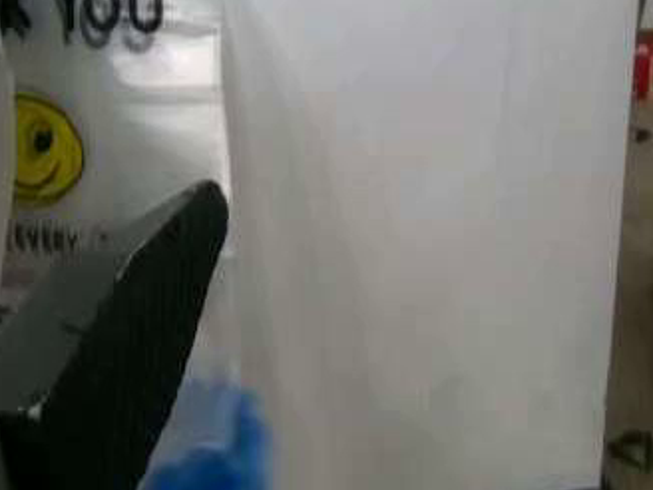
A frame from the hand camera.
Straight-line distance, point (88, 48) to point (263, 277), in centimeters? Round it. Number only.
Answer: 20
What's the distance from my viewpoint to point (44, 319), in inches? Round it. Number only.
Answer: 3
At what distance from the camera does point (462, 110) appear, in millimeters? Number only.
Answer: 563
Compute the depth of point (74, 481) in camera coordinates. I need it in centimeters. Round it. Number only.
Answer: 8
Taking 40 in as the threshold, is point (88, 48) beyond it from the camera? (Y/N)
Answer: N
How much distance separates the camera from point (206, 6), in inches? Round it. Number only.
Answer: 20
